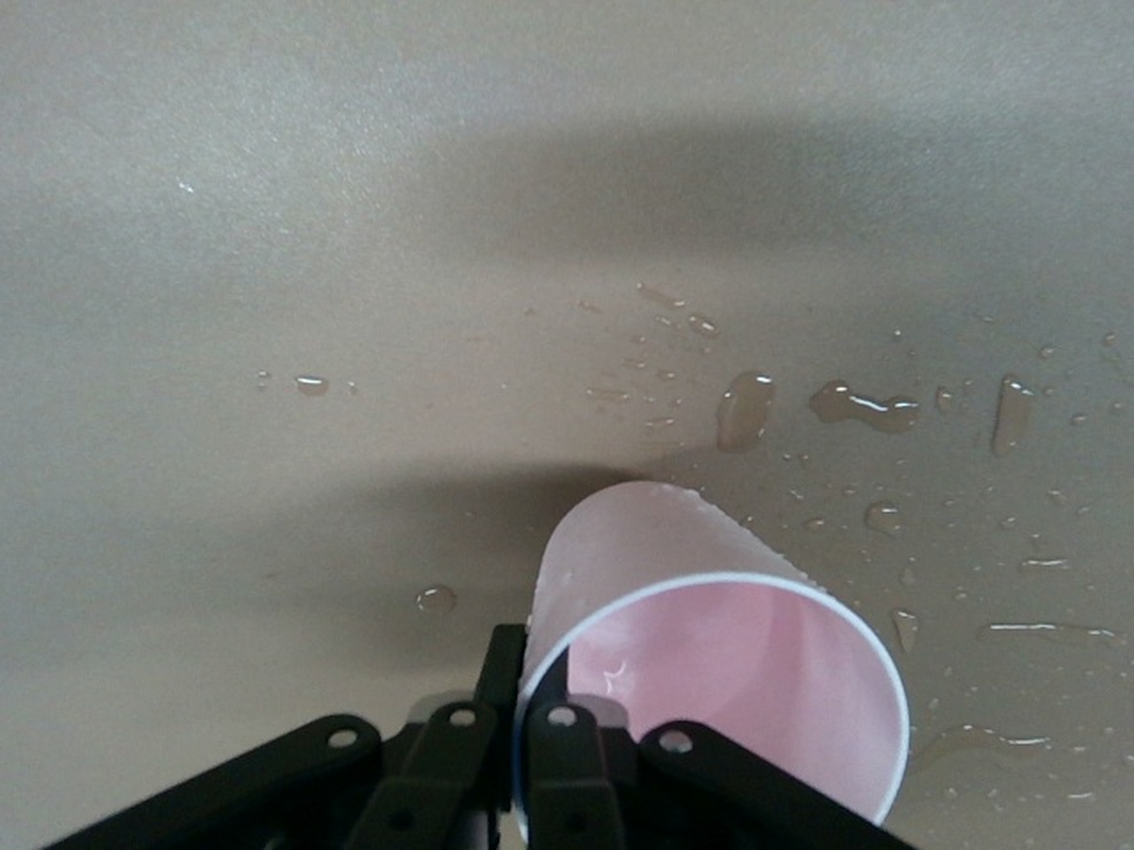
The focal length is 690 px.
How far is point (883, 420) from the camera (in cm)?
21.1
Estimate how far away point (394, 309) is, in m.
0.19
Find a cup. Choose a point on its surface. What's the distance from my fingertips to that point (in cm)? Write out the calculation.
Where the fingertips would meet: pixel (529, 692), depth ≈ 16.4 cm
Cup: pixel (683, 620), depth ≈ 21.6 cm
Forward = object depth - fingertip depth = 21.6 - 16.4 = 5.2 cm
Right of the fingertips ≈ 4.5 cm
Down from the fingertips ≈ -0.3 cm
Straight-line distance = √(forward² + right² + down²) = √(5.2² + 4.5² + (-0.3)²) = 6.9 cm
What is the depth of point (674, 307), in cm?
19.5
